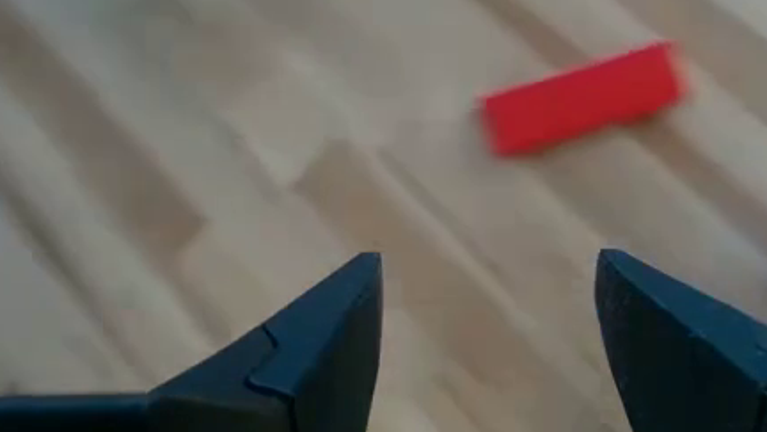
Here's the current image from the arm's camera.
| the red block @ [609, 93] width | 3 cm |
